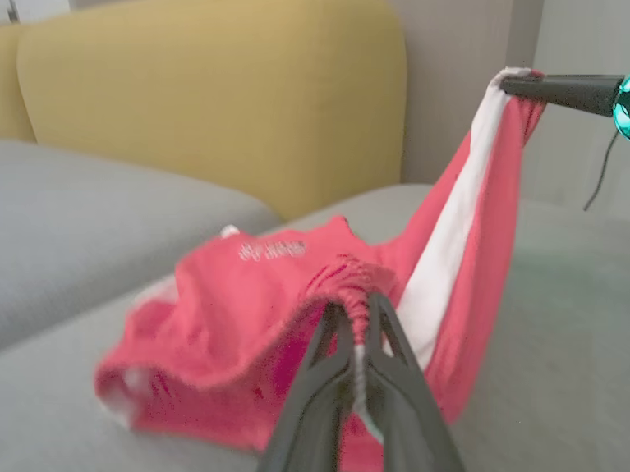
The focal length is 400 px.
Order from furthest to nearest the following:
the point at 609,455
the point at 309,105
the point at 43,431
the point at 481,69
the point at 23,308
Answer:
the point at 481,69, the point at 309,105, the point at 23,308, the point at 43,431, the point at 609,455

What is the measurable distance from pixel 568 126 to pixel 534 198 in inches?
7.20

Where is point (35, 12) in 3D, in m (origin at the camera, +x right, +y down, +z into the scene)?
(-1.101, -0.882, 1.742)

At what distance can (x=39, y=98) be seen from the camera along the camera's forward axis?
1.252 meters

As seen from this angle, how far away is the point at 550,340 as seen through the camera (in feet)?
0.810

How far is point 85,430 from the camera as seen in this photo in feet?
0.663

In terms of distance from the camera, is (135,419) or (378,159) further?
(378,159)

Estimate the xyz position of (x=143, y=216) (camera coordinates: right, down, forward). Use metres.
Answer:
(-0.233, -0.026, 0.580)

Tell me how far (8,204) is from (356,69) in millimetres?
559

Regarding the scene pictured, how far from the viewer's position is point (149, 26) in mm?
854

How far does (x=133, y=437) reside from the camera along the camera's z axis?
0.194 metres

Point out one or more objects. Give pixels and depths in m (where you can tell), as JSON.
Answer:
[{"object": "garment", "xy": [227, 325]}, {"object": "yellow backrest", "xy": [211, 79], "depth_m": 0.761}]

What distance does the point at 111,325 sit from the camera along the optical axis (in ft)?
0.997

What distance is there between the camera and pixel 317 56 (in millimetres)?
642

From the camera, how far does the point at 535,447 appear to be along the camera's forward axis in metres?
0.173

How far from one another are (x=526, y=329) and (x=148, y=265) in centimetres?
43.3

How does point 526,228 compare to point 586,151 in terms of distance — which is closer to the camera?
point 526,228

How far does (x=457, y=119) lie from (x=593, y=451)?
2.457 feet
